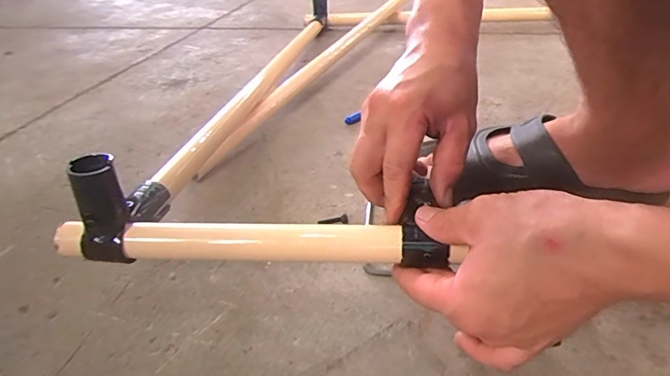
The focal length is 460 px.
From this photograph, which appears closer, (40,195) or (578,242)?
(578,242)

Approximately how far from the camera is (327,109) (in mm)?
706

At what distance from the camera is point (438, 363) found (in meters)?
0.33

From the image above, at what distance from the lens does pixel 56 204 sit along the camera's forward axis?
0.56 m

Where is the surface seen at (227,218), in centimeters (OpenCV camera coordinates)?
(-11.6, 3.3, 49.0)

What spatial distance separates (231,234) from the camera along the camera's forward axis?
352 mm

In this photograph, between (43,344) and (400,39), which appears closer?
(43,344)

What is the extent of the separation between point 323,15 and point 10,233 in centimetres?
75.6

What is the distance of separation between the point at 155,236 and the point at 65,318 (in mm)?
132

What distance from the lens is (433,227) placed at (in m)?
0.31

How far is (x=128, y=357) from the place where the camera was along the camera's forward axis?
0.36 metres

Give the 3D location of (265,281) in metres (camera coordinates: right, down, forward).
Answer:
(-0.062, 0.084, 0.409)

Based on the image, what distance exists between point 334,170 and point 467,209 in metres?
0.30

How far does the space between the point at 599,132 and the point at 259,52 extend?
28.38 inches

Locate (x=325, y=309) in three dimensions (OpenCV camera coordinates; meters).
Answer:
(-0.008, 0.100, 0.377)

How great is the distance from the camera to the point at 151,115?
74.3cm

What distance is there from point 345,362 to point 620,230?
207mm

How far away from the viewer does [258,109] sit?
2.071 ft

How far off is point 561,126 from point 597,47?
8.7 cm

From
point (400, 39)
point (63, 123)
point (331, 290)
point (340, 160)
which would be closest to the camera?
point (331, 290)

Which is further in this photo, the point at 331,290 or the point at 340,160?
the point at 340,160

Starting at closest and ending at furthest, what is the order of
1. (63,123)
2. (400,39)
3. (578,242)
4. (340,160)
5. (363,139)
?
(578,242)
(363,139)
(340,160)
(63,123)
(400,39)

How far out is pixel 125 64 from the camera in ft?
3.31
